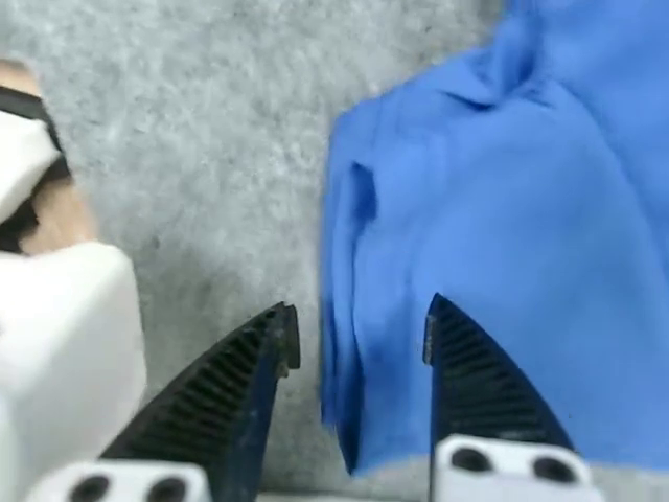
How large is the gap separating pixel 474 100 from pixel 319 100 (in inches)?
1.47

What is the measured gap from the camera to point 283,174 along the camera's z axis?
124 millimetres

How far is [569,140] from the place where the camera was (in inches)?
4.66

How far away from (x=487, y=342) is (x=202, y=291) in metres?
0.081

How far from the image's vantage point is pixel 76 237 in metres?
0.131

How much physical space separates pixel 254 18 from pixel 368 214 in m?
0.054

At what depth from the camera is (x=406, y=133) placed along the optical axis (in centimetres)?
11.8

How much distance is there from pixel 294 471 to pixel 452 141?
13.0 cm

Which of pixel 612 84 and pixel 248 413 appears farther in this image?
pixel 612 84

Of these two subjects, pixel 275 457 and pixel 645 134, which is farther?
pixel 275 457

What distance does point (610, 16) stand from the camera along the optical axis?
0.107 meters

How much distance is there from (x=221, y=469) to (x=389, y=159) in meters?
0.078

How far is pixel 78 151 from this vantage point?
0.399 ft

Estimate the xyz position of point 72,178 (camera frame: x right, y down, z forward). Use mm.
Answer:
(-66, -17, 124)

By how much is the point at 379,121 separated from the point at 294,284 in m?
0.053

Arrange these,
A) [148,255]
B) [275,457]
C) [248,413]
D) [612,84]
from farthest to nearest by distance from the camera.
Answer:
[275,457]
[148,255]
[612,84]
[248,413]

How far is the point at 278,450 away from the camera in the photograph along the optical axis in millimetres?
170

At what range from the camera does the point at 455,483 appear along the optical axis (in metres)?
0.071

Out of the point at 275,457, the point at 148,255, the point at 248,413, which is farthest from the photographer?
the point at 275,457

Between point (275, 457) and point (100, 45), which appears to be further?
point (275, 457)

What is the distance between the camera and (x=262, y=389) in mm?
103

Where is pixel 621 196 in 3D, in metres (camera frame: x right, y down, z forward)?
(0.075, -0.013, 0.122)

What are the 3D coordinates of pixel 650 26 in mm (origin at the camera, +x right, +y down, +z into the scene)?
(73, -49, 107)
